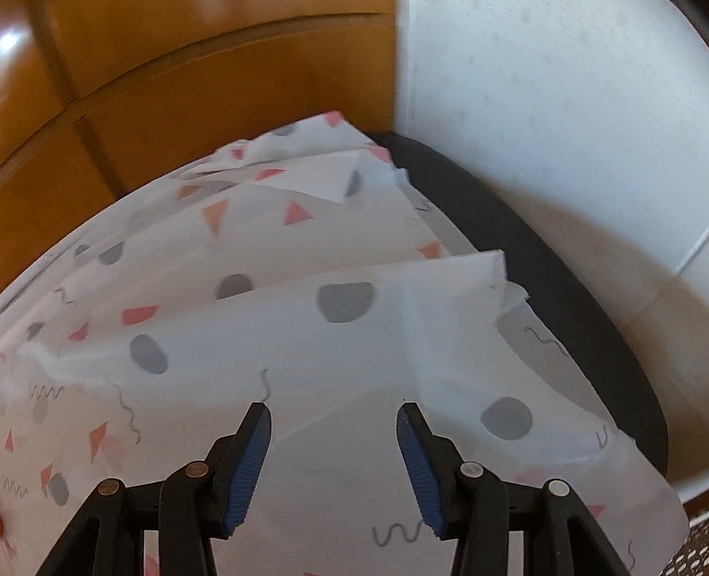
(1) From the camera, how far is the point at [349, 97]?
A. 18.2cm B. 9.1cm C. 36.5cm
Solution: C. 36.5cm
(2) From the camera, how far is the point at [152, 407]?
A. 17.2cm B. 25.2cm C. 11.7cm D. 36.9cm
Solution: A. 17.2cm
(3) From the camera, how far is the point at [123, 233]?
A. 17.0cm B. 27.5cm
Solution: B. 27.5cm
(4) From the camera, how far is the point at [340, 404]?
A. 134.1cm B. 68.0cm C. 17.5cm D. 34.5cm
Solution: C. 17.5cm
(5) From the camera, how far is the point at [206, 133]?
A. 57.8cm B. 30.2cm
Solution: B. 30.2cm
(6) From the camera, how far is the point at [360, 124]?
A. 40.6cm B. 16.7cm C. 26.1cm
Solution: A. 40.6cm
